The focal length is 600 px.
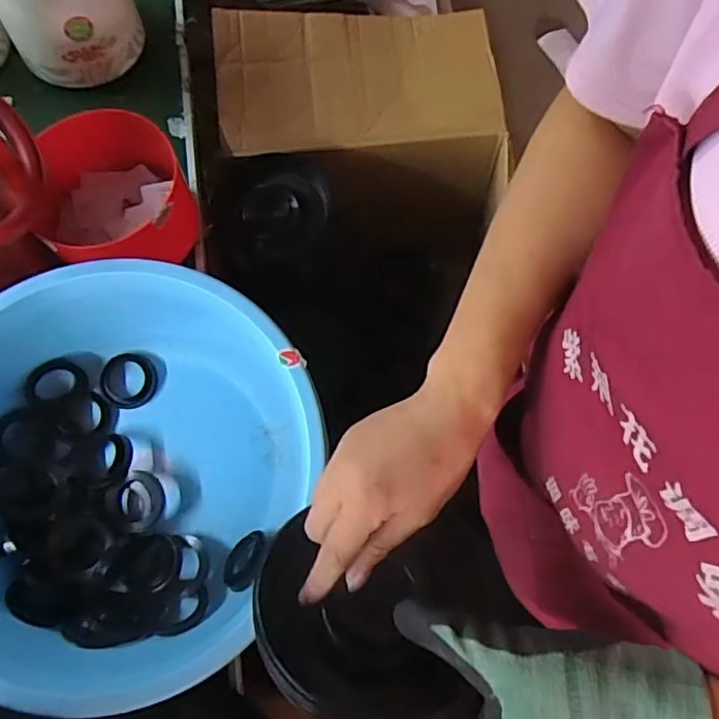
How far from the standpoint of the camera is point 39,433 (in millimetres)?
624

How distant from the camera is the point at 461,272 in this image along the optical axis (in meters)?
0.98

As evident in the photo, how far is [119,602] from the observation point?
0.57 meters

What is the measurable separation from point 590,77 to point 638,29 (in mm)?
41

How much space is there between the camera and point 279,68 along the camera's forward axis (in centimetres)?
87.6

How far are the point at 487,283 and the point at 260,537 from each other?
364 mm

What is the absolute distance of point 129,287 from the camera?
0.58 meters

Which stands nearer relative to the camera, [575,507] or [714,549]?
[714,549]

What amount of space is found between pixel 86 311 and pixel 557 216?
44.9cm

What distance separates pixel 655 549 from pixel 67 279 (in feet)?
1.69

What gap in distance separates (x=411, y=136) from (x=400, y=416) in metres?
0.59

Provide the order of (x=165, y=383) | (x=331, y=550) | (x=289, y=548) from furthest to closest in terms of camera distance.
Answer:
(x=165, y=383), (x=289, y=548), (x=331, y=550)

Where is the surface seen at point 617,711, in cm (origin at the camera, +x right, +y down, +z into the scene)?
(13.0, 17.8, 30.3)

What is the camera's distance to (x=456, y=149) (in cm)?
86.1

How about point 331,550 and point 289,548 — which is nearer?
point 331,550

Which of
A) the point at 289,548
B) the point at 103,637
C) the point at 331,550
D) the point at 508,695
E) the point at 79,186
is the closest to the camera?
the point at 508,695

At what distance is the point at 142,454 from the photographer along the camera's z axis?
0.64 metres

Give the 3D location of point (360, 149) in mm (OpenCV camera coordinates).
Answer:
(1, -296, 844)

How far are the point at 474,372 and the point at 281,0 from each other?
829mm

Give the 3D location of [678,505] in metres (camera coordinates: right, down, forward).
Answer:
(0.138, 0.063, 0.260)

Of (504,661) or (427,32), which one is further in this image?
(427,32)

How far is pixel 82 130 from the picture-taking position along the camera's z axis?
701 mm

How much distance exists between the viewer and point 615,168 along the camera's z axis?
37.2 cm
